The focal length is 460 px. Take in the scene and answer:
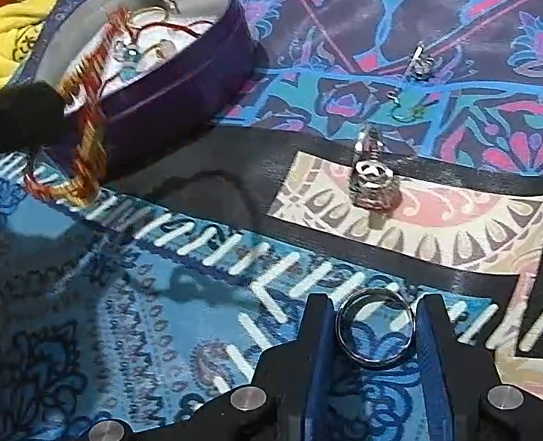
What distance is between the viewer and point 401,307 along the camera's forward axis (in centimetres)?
12.4

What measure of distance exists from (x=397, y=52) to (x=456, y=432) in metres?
0.15

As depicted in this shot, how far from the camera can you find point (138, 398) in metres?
0.13

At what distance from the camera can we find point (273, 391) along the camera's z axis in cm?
8.4

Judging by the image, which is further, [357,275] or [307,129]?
[307,129]

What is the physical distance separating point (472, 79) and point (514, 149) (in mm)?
37

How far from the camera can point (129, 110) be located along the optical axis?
0.17 meters

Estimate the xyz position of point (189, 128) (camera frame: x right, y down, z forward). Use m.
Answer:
(-0.034, -0.036, 0.182)

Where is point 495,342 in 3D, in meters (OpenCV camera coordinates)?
(0.055, 0.032, 0.104)

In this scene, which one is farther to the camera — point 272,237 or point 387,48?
point 387,48

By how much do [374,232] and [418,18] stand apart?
0.334ft

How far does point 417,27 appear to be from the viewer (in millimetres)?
176

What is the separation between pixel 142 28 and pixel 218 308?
140 mm

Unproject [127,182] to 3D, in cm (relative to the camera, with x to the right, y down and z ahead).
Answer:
(-5.8, -1.5, 18.0)

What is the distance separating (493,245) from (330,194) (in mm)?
54

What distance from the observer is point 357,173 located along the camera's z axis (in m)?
0.14

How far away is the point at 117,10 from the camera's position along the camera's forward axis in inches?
8.44

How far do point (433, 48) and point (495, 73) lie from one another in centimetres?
3.0

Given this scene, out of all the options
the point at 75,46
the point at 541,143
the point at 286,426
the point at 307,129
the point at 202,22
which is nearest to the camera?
the point at 286,426

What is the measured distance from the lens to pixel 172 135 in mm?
180

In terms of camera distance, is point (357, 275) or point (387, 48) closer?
point (357, 275)

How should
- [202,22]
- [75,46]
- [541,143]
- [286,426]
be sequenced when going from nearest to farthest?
[286,426]
[541,143]
[202,22]
[75,46]

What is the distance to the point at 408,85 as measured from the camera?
0.16 meters
